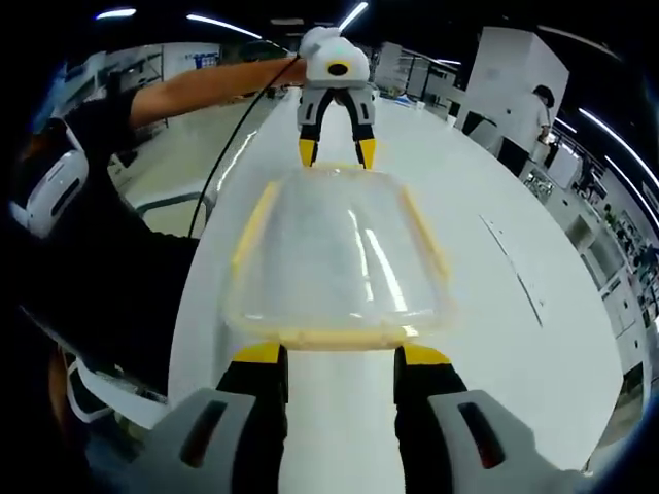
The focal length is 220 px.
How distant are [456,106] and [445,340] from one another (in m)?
3.838

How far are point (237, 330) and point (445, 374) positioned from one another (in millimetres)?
214

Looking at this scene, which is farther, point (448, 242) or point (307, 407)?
point (448, 242)

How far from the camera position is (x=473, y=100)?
7.074 feet

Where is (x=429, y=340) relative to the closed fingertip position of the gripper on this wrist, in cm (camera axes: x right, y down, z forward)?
(9.8, 5.4, 10.6)

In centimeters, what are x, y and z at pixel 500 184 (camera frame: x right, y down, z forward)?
(61.3, -25.3, 63.8)

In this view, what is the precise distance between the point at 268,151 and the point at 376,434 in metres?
0.594

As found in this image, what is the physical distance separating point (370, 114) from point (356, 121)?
0.021 m

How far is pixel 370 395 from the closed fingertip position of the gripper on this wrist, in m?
0.111

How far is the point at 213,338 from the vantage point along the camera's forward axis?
19.9cm

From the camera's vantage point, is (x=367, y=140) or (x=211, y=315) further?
(x=367, y=140)

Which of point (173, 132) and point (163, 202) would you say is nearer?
point (163, 202)

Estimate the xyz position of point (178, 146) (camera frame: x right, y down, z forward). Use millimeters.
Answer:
(-2324, -1501, 2215)

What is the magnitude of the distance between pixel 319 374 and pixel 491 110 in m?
3.306

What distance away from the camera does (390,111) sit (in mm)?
1081

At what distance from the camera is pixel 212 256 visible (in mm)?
269

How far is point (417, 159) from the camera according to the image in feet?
1.959

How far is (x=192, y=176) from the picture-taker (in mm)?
1735

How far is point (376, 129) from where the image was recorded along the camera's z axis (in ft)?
2.442

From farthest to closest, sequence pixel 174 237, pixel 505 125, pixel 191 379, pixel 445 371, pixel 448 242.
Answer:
pixel 505 125
pixel 174 237
pixel 448 242
pixel 191 379
pixel 445 371

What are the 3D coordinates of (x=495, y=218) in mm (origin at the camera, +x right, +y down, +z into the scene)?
(399, -83, 452)

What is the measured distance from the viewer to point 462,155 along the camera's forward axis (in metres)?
0.747

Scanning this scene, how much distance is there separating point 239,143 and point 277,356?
2.979 metres

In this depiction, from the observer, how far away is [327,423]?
0.162m

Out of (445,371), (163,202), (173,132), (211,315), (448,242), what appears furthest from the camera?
(173,132)

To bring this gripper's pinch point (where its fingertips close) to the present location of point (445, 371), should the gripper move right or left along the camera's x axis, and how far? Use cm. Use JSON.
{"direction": "right", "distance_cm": 3.3}

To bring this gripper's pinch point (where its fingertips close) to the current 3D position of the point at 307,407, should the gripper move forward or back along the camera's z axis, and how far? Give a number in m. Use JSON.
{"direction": "forward", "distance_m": 0.043}
